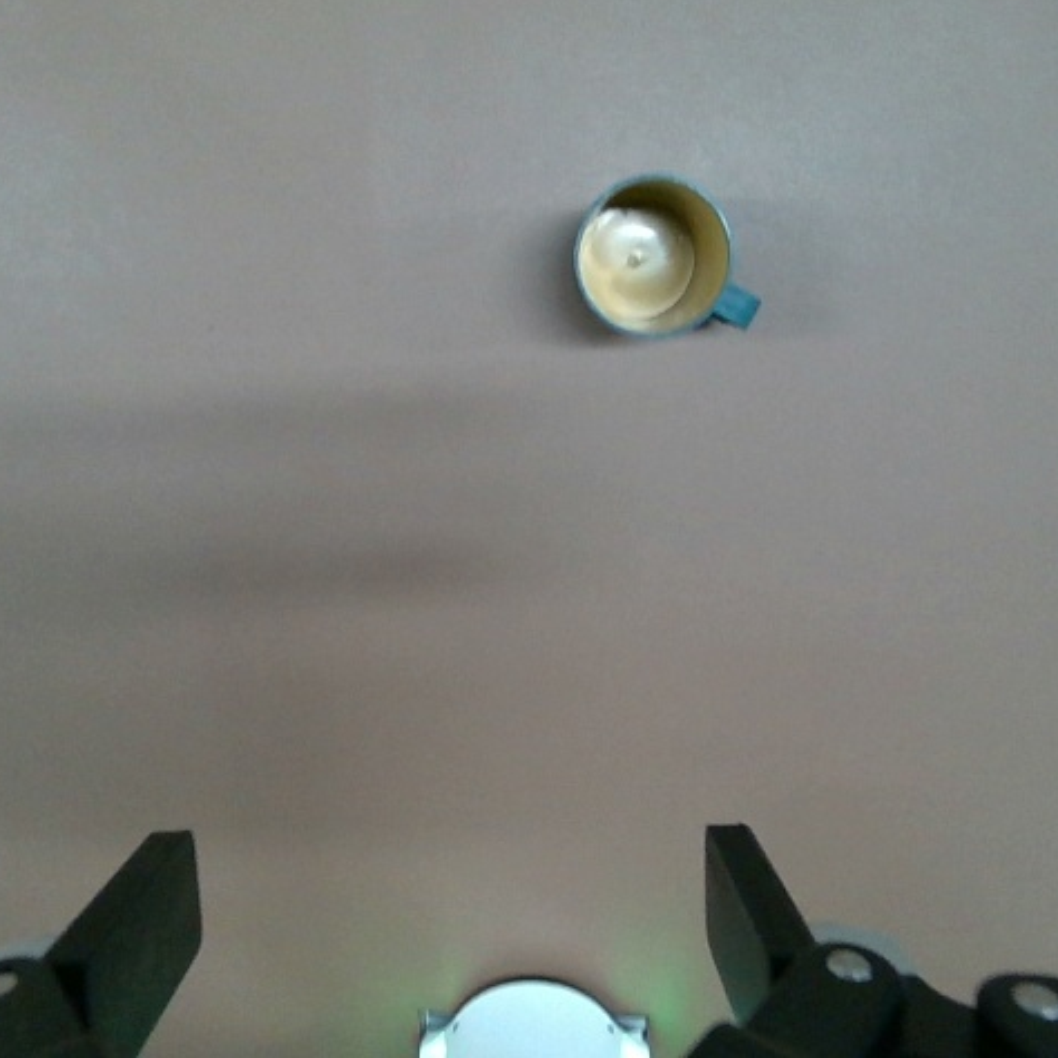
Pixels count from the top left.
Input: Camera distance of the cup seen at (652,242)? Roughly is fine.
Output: 53 cm
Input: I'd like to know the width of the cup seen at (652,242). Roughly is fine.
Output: 9 cm
